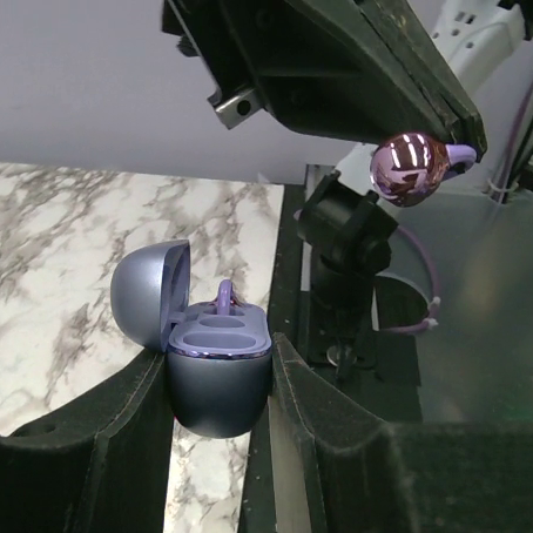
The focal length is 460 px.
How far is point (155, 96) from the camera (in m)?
0.697
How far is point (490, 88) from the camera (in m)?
0.622
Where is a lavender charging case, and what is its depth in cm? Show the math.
Location: (214, 341)
Edges: (146, 247), (256, 421)
Span in pixels = √((256 - 146)² + (421 - 247)²) = 206 px
Real span ≈ 5.3 cm
Depth = focal length × real span / span in pixels = 460 × 5.3 / 206 = 11.8 cm
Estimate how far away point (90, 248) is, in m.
0.602
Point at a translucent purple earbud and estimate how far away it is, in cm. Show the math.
Location: (410, 164)
Edges: (401, 135), (437, 187)
Span in pixels = √((437 - 401)² + (187 - 135)²) = 63 px
Real span ≈ 1.6 cm
Depth = focal length × real span / span in pixels = 460 × 1.6 / 63 = 11.7 cm
